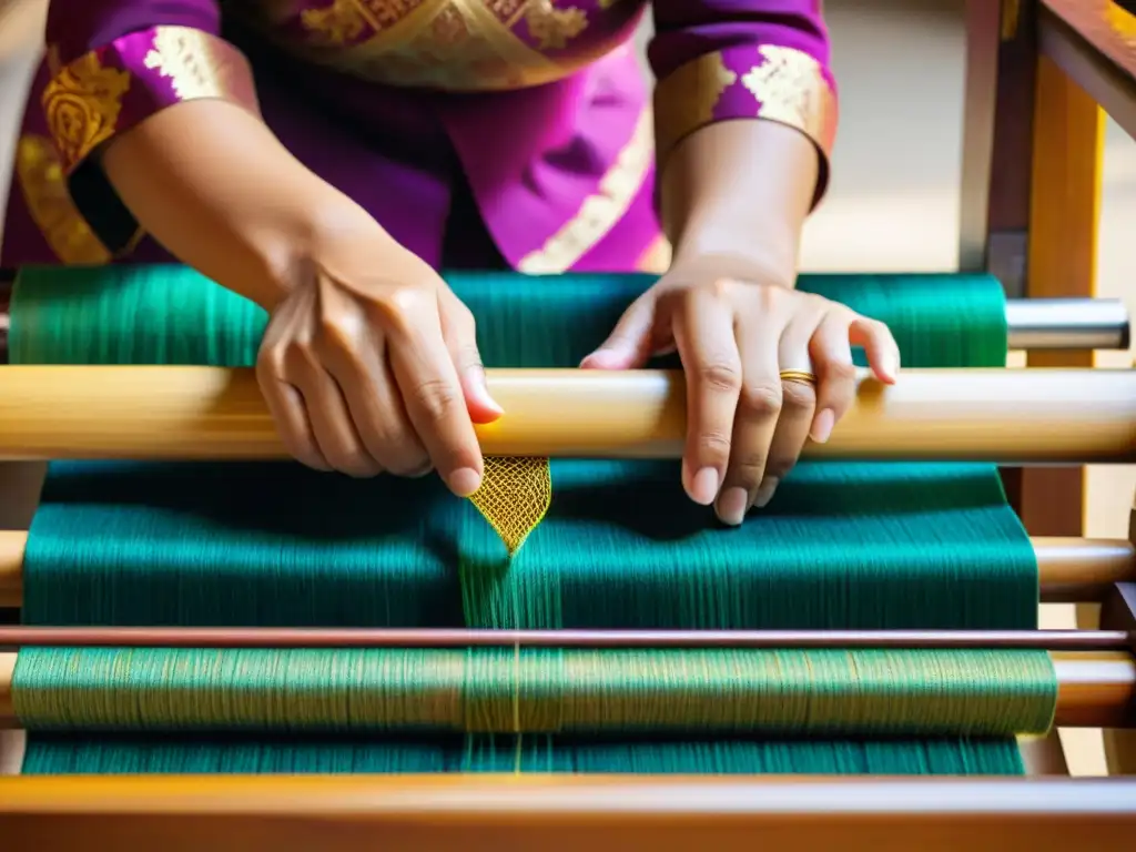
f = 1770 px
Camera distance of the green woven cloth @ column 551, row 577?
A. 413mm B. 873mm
B
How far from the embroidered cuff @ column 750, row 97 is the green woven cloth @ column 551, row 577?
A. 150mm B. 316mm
B
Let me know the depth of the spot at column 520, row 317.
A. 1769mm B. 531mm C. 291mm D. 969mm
D
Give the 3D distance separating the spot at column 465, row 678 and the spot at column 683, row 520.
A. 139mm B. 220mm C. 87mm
A
